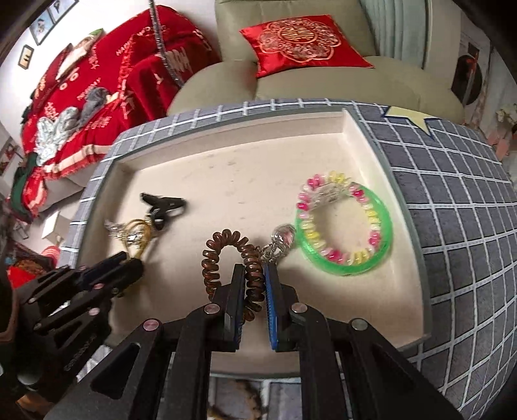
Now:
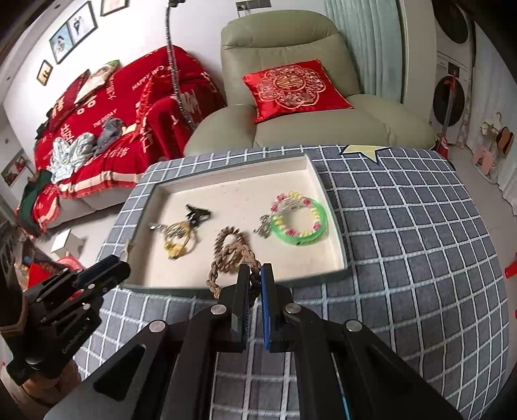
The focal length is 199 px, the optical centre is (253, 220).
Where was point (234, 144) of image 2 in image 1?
[229, 99]
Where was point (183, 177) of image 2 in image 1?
[152, 145]
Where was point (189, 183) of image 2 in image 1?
[161, 153]
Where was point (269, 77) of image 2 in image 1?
[272, 29]
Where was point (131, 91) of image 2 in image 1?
[114, 57]
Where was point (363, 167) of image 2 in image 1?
[416, 139]
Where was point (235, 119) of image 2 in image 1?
[231, 72]
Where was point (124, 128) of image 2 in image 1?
[109, 97]
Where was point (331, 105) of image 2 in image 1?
[347, 62]
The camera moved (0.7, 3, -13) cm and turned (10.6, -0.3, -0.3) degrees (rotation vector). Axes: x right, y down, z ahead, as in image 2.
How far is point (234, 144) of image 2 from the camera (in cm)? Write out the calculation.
In image 1: (229, 99)
Lens distortion: too large to triangulate
Depth ≈ 59.1 cm
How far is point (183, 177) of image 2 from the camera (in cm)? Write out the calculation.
In image 1: (152, 145)
Lens distortion: too large to triangulate
Depth ≈ 34.2 cm
